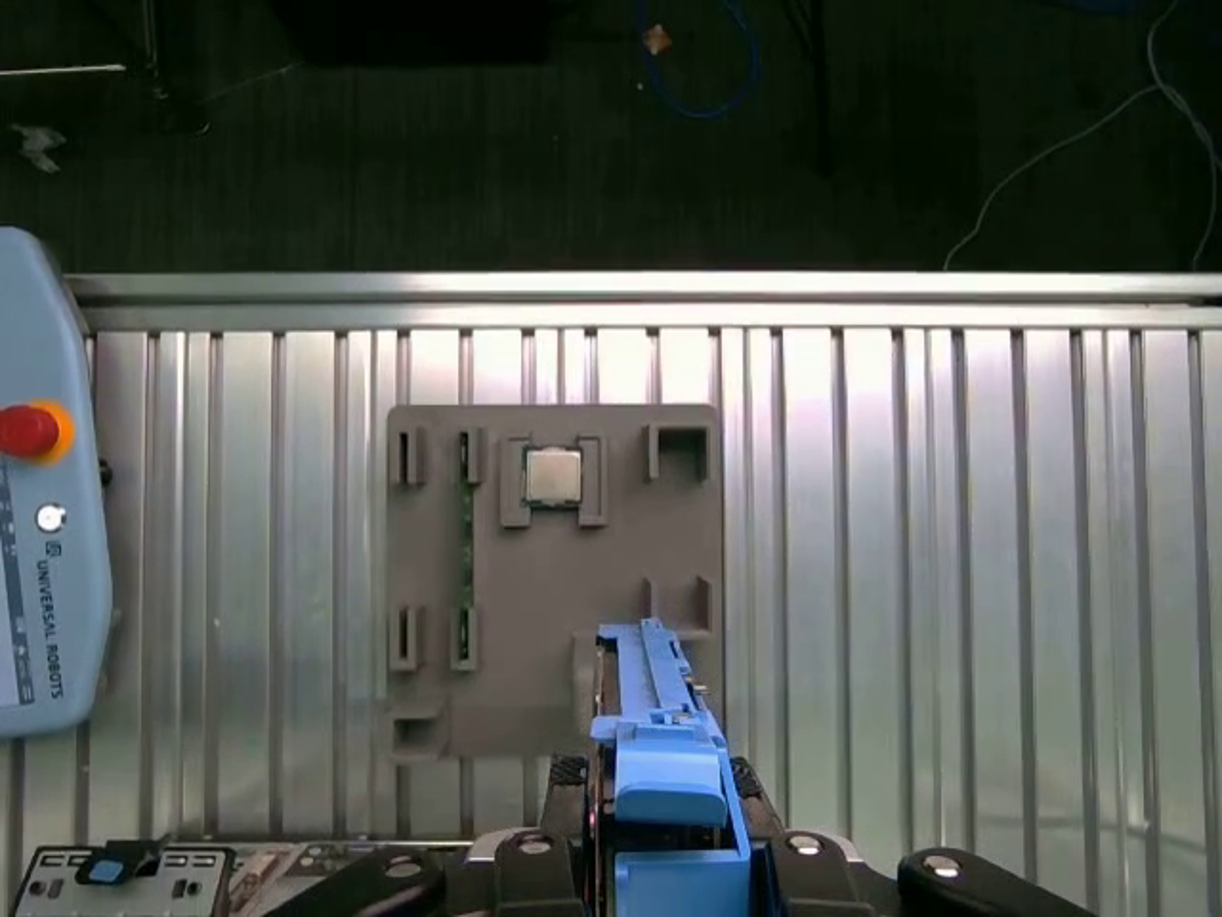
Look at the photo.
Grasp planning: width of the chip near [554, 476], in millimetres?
35

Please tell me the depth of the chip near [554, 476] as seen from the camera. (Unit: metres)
0.457

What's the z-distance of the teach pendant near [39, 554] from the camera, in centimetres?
43.0

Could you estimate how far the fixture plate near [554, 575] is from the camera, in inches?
18.3

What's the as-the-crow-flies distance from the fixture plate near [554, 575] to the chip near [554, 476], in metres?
0.062

